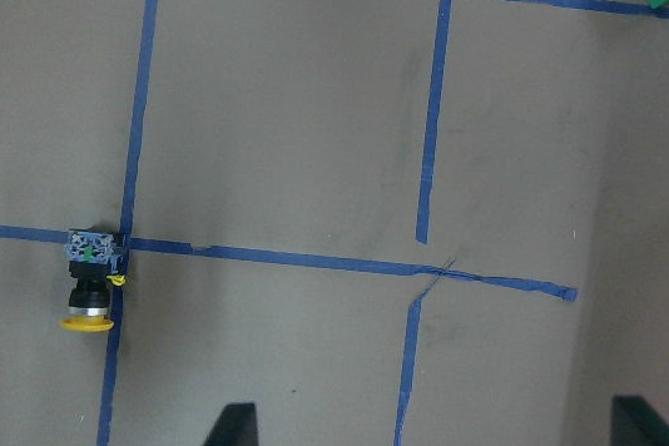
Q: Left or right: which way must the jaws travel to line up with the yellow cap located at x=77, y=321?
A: left
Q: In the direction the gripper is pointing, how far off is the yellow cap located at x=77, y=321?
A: about 281 mm
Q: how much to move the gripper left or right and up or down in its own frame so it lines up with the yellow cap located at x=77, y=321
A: left by 252 mm / down by 66 mm
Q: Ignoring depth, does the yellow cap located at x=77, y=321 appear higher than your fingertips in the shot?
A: yes
